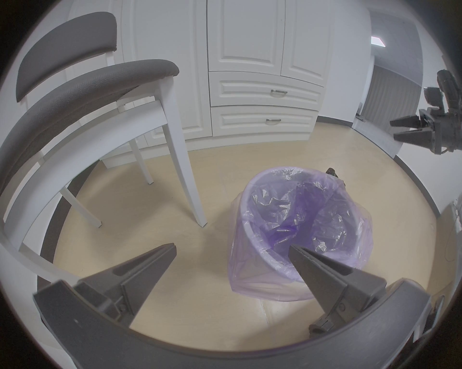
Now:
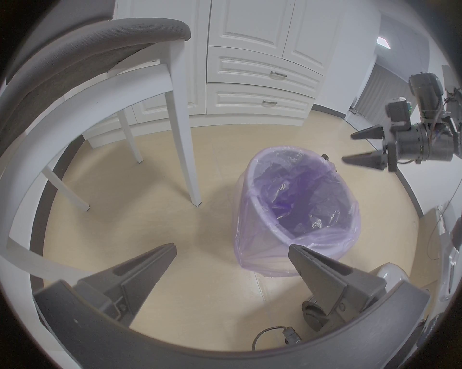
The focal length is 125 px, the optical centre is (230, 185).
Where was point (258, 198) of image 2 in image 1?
[250, 222]
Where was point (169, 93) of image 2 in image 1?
[165, 125]
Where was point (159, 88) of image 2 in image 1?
[155, 123]
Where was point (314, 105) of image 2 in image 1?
[318, 117]
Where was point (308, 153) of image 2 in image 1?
[310, 171]
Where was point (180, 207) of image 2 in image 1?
[186, 228]
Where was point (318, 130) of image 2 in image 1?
[326, 142]
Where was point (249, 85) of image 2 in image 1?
[251, 105]
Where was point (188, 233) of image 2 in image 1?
[192, 253]
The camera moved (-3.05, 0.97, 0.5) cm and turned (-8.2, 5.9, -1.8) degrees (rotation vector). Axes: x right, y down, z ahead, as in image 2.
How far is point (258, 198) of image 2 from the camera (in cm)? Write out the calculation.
Same point in image 1: (250, 222)
Lens distortion: small
Corrected for the turn = (250, 222) rotated by (8.2, -5.9, 1.8) degrees = (236, 203)
Parallax in x = 236 - 258 = -22 px
Pixels from centre = 236 - 230 = 6 px
Depth = (focal length * move right - pixels from centre * move ahead) / parallax = (125 * (-3.05) - 6 * 0.5) / (-22) = (-381.25 - 3) / (-22) = -384.25 / (-22) = 17.5 cm
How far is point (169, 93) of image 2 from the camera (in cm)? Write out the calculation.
Same point in image 1: (165, 125)
Lens distortion: too large to triangulate
Depth by eye ~ 14.1 cm
